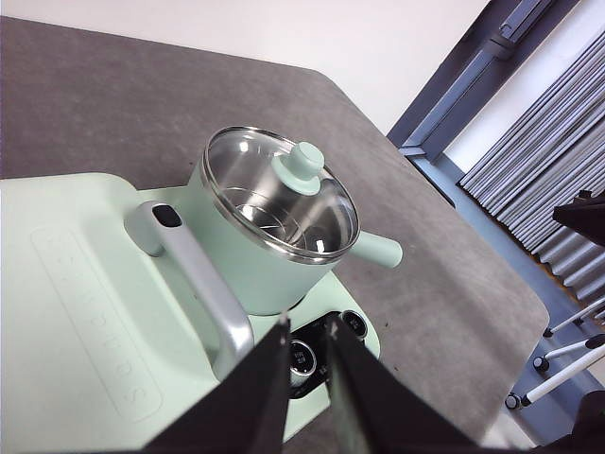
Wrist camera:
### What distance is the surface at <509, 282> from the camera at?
Approximately 86.4 centimeters

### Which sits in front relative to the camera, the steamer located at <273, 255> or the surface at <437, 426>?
The surface at <437, 426>

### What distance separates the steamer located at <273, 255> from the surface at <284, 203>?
Approximately 7.1 centimeters

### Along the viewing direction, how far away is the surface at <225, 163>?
Approximately 39.1 centimeters

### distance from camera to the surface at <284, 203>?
Approximately 38.7 centimeters

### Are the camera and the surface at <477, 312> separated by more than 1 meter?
No

